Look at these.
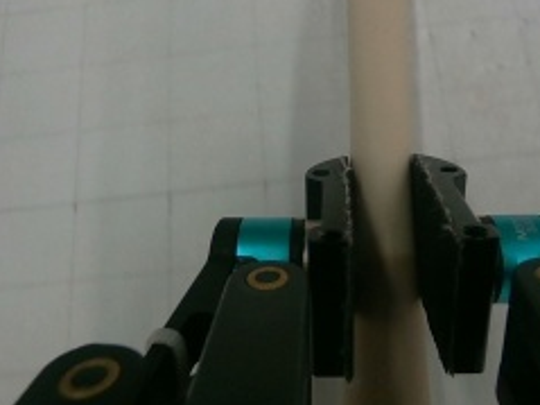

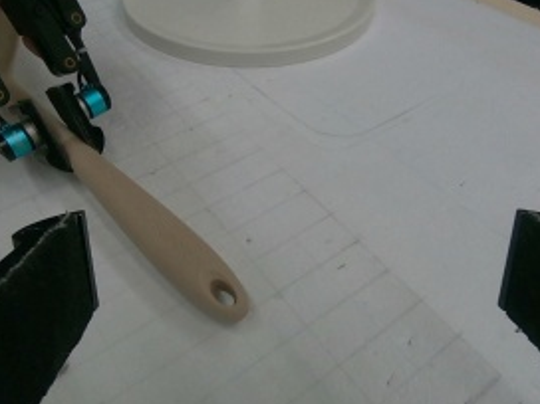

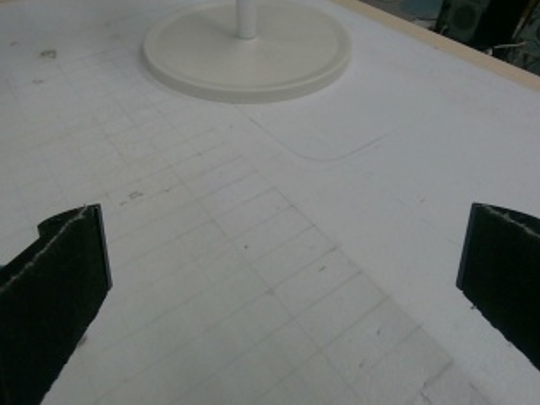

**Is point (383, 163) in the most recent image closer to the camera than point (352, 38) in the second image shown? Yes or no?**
yes

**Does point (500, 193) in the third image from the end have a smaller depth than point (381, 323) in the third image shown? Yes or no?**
yes

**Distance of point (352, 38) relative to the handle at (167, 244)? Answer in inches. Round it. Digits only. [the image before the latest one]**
9

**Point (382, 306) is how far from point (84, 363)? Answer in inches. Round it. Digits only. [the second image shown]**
5

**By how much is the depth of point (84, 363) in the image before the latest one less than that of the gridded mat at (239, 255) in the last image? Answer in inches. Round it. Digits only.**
2

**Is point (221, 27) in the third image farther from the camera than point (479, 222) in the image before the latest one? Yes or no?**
yes

